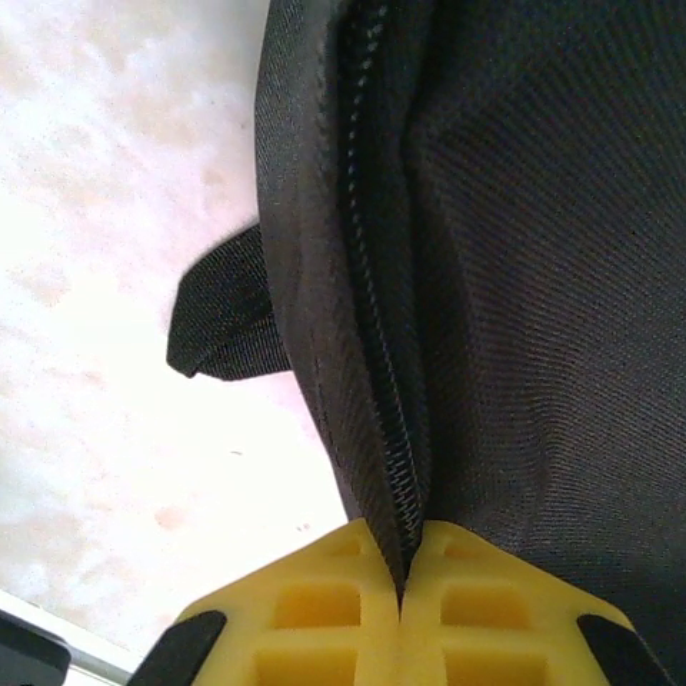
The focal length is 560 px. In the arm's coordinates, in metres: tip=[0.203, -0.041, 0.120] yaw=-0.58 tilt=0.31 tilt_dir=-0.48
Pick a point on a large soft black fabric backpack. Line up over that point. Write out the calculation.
Large soft black fabric backpack: pixel (550, 265)
Where the gripper would land: (299, 320)
Offset right in the image: about 0.067 m
Offset up in the image: about 0.025 m
Image right, in the arm's axes = (cos(yaw), sin(yaw)) = (cos(-0.58), sin(-0.58)) = (0.836, -0.548)
Image up, in the arm's axes = (-sin(yaw), cos(yaw)) = (0.548, 0.836)
Move = offset right * image right + offset up * image up = 0.067 * (0.836, -0.548) + 0.025 * (0.548, 0.836) = (0.070, -0.016) m
Target = tip + move = (0.203, -0.041) + (0.070, -0.016) = (0.273, -0.057) m
Length of the move = sqrt(0.070^2 + (-0.016)^2) = 0.072 m
Lined up to begin with (within 0.02 m)? 0.072 >= 0.02, so no
